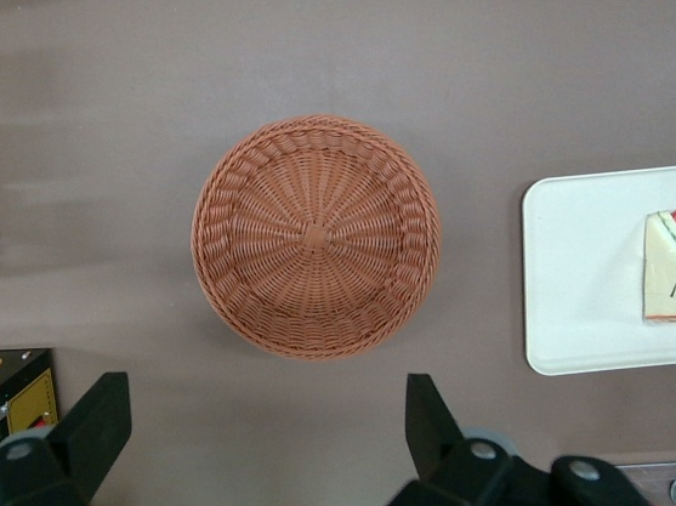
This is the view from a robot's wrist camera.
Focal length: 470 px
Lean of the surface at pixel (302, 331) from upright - 45 deg
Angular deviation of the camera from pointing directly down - 12 deg
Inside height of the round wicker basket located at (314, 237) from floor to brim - 1.7 inches
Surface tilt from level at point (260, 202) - 2 deg
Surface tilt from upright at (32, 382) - 3 deg
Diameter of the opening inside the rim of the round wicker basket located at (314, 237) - 10.8 inches
